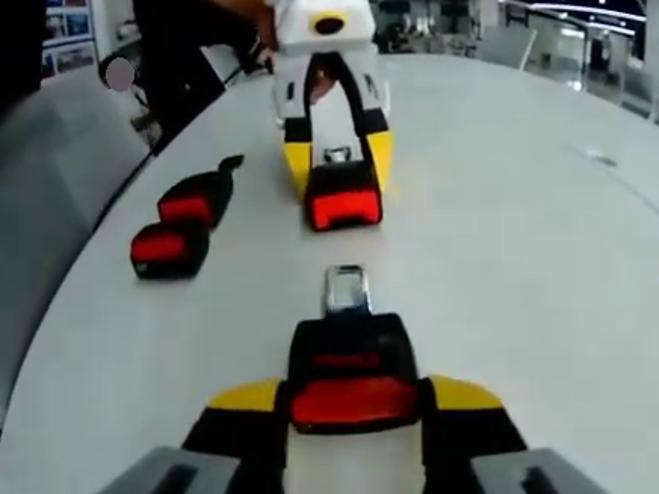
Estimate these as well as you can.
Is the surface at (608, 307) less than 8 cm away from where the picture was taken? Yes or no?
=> No.
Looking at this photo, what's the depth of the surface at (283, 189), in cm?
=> Around 28.5 cm.
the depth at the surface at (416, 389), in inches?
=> Its depth is about 4.0 in.
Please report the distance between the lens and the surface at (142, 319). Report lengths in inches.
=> Somewhere near 6.8 in.
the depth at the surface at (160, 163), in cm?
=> 40.6 cm.
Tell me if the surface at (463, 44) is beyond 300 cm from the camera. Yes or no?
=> Yes.
